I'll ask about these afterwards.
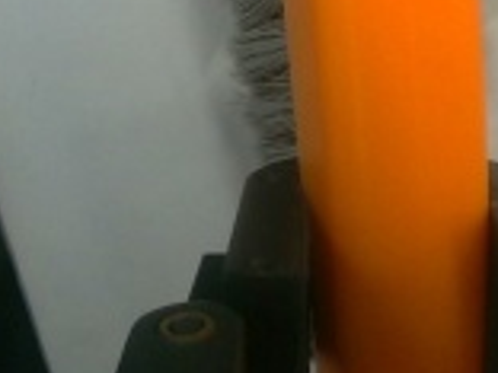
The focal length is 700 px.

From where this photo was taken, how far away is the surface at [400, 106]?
3.2 inches.
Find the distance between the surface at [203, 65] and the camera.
7.7 inches.
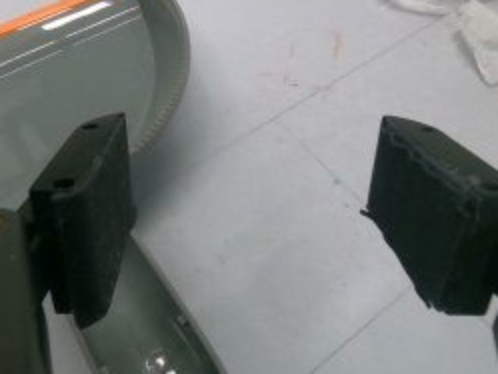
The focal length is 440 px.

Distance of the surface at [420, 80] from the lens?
8.5 inches.
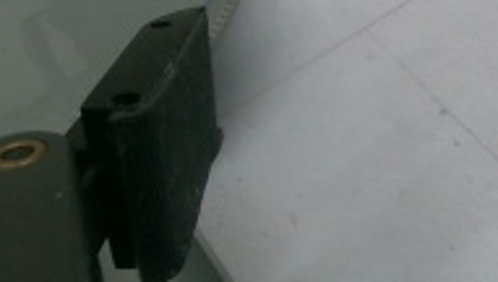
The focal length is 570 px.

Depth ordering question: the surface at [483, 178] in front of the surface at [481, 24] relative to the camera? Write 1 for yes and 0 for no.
1
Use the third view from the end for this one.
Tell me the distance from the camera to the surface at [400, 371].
3.4 inches.
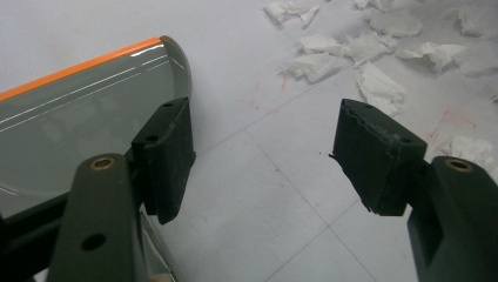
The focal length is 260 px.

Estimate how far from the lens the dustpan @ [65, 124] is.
7.8 inches.
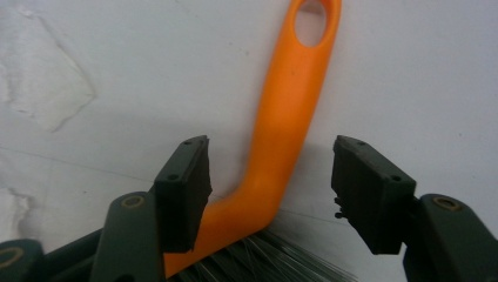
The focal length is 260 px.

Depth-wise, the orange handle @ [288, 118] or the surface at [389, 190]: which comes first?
The surface at [389, 190].
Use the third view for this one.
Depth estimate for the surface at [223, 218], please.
6.8 inches.
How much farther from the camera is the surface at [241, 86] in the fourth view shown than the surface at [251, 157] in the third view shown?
1.7 inches.
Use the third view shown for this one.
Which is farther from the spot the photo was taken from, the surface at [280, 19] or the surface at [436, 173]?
The surface at [280, 19].
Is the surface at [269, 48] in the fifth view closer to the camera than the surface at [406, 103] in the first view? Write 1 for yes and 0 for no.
0
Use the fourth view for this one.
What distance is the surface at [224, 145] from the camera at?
7.6 inches.
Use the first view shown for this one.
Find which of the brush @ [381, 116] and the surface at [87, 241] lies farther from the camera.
The surface at [87, 241].
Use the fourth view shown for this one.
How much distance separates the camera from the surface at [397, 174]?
3.1 inches.
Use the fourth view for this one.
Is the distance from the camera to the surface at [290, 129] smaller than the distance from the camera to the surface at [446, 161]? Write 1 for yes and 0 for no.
0
